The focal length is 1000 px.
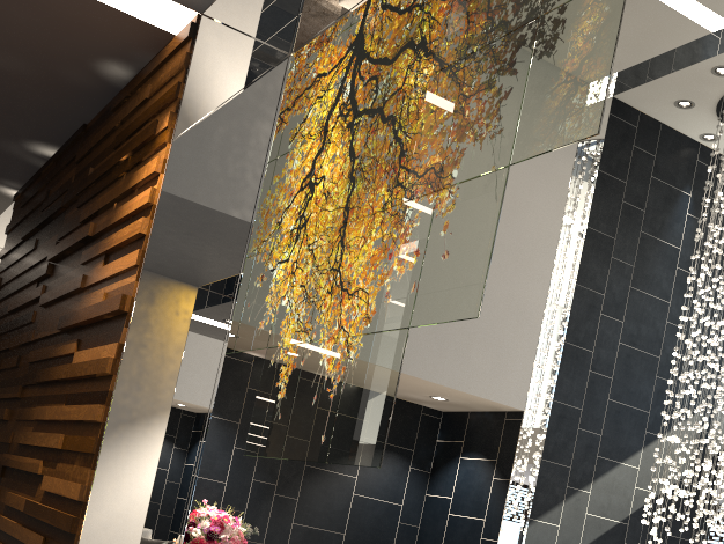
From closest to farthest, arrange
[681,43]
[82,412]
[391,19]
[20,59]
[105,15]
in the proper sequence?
[82,412], [105,15], [20,59], [391,19], [681,43]

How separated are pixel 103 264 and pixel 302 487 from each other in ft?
20.7

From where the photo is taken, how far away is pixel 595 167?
9.76m

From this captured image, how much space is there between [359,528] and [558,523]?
1.90 m

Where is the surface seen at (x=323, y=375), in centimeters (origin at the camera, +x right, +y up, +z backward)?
(-17, -47, -448)

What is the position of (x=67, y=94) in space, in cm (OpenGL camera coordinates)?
(-113, 67, -397)

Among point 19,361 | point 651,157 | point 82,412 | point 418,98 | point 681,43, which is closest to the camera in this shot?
point 82,412

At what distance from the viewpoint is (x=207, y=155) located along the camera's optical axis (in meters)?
3.09

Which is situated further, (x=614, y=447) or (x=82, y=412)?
(x=614, y=447)

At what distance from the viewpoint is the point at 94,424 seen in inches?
114

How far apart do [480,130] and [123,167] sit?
4.52ft

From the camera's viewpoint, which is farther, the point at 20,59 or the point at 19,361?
the point at 19,361

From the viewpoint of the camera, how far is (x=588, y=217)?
9.66 metres

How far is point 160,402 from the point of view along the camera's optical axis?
2905 millimetres

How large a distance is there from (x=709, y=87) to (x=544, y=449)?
354cm

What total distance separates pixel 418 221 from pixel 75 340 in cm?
151

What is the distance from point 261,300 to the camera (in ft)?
17.6

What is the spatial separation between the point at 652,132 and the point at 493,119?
6731 mm

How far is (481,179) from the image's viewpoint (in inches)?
152

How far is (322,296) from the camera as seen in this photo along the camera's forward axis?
4.74m

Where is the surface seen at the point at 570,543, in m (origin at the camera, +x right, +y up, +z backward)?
(1.96, -2.53, -9.14)

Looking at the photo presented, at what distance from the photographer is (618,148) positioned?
391 inches
